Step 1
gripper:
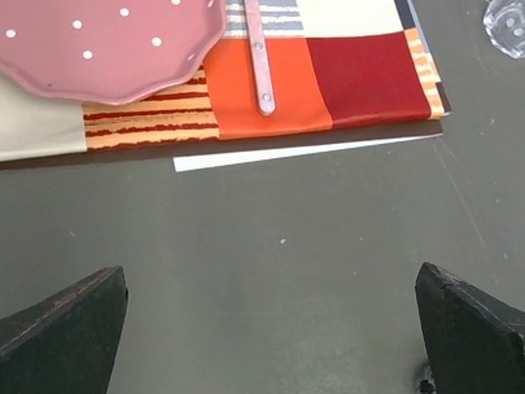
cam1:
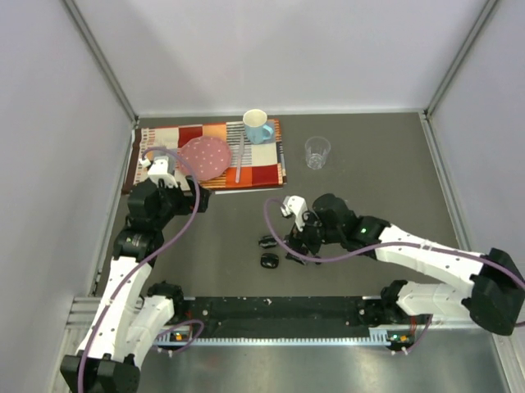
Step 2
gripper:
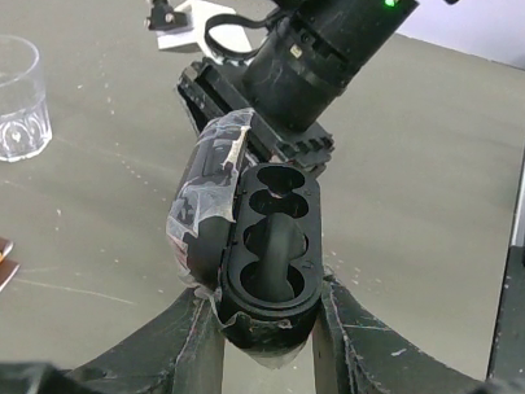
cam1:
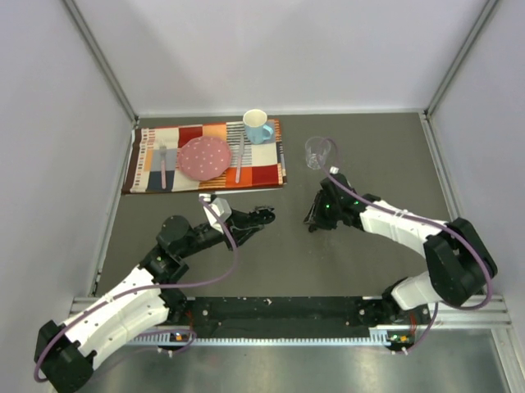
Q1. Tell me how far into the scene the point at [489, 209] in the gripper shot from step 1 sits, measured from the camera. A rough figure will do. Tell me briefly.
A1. Depth: 0.43 m.

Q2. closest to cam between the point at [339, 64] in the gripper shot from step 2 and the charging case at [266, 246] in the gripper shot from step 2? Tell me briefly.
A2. Looks like the charging case at [266, 246] in the gripper shot from step 2.

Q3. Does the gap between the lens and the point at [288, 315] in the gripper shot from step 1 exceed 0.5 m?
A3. Nope

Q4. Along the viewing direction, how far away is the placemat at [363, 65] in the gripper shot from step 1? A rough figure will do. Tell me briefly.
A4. 0.43 m from the camera.

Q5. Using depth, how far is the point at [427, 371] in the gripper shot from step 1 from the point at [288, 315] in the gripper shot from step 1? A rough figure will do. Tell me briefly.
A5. Close to 0.11 m.

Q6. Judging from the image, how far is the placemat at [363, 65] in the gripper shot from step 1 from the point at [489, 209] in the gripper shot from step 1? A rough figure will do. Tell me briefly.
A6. They're about 0.16 m apart.

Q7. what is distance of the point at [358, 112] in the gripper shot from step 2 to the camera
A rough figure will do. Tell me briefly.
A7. Approximately 0.58 m.

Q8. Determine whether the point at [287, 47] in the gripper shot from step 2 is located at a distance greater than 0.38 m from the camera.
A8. Nope

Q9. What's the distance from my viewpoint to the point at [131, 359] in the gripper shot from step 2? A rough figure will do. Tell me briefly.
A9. It's 0.08 m away.

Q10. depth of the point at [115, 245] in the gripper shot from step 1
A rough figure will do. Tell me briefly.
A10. 0.33 m from the camera.

